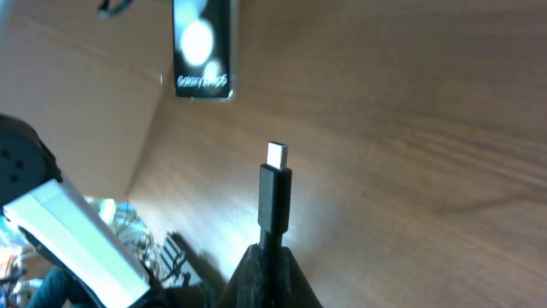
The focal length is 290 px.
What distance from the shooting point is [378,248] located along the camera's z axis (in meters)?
0.336

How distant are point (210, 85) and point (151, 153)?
2.292 feet

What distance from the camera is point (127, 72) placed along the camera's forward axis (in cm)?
83.3

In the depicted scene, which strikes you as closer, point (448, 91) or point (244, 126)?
point (448, 91)

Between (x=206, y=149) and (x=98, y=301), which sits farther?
(x=206, y=149)

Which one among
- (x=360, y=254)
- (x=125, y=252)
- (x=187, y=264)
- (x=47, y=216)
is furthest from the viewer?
(x=187, y=264)

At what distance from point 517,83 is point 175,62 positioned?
1.036ft

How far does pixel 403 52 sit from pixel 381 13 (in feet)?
0.257

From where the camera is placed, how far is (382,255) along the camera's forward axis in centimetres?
33.0

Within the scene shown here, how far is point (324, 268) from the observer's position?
0.378m

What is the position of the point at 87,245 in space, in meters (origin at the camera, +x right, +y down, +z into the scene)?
(-0.209, 0.103, 0.328)

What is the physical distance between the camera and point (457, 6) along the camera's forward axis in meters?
0.333

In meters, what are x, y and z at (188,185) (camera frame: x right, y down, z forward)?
(-0.191, 0.070, 0.663)

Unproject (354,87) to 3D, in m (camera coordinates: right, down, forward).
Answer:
(0.112, -0.092, 0.406)

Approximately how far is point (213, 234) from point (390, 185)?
1.157 ft

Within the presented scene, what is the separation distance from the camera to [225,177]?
574 millimetres

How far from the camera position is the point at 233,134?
58.6 cm

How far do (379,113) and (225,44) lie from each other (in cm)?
23.3

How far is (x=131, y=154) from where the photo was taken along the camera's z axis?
90.2 centimetres

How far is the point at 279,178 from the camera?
0.294ft

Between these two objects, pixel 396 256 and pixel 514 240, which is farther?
pixel 396 256

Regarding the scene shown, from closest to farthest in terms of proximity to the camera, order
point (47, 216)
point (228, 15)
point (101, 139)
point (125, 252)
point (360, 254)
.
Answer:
1. point (228, 15)
2. point (47, 216)
3. point (360, 254)
4. point (125, 252)
5. point (101, 139)

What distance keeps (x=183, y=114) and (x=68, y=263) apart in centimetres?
49.1
